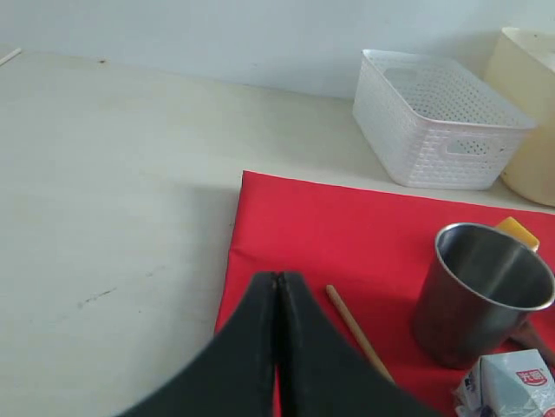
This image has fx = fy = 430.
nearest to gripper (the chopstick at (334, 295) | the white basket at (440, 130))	The chopstick
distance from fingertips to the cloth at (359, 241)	0.280 m
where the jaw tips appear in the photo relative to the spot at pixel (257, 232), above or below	Below
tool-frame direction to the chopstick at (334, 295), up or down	Down
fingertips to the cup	0.256 m
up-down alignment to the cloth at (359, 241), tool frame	0.109 m down
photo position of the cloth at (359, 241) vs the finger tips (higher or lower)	Higher
